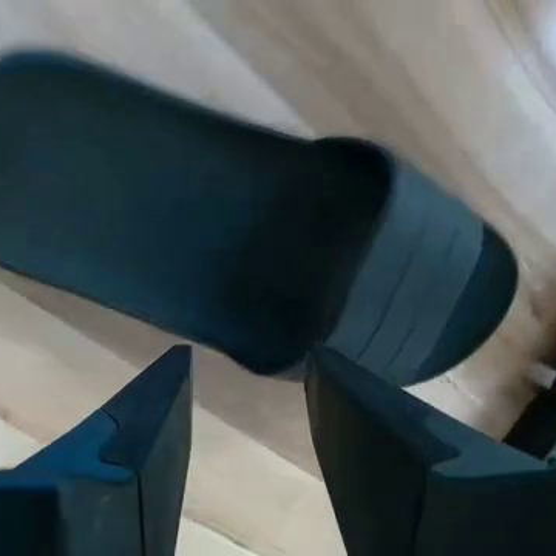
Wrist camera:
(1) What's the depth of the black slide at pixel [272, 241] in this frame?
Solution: Around 20.9 cm
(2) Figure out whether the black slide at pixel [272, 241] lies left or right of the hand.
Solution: Right
